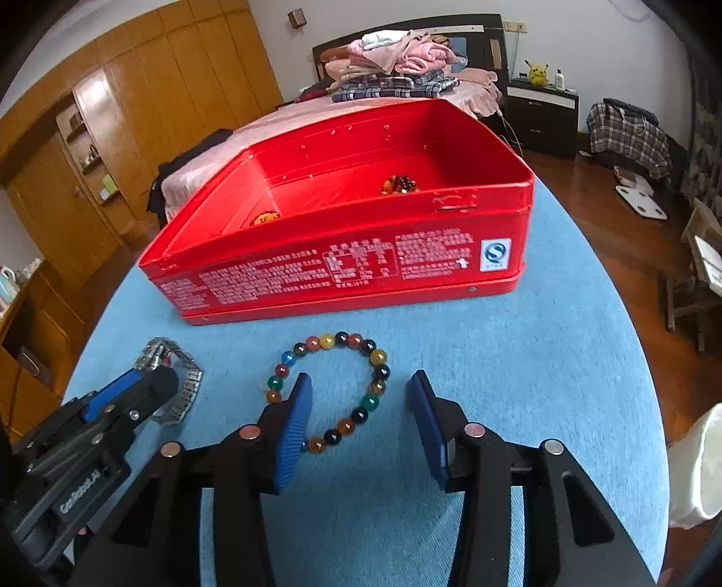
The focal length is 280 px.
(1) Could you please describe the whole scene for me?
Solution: In the foreground, dark gripper fingers with blue pads reach over a blue-covered table holding a multicoloured beaded bracelet and a red container with a few small items inside, while a silver metal band is by another gripper on the left. Behind the table is a bed piled with folded fabrics, next to a dark nightstand with a yellow figure on it. The room also has wooden cabinets on the left and a reddish-brown wooden floor.
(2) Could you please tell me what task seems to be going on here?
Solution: A gripper appears to be picking up or sorting jewellery on a table, possibly to place it in the red container.
(3) Depth-wise, the nightstand @ (542, 113) or the surface at (494, 187): which comes first?
Solution: the surface at (494, 187)
(4) The surface at (433, 405) or the surface at (276, 365): which one is nearer the camera?
Solution: the surface at (433, 405)
(5) Of the surface at (428, 484) and the surface at (176, 449), is the latter farther from the camera? (Y/N)
Solution: N
(6) How much is the distance from the surface at (176, 449) to the nightstand @ (542, 113)? No need to be exact.
Solution: 1977 mm
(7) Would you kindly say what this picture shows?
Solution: It shows a gripper over a blue-covered table with a beaded bracelet and an open red container, in a bedroom.
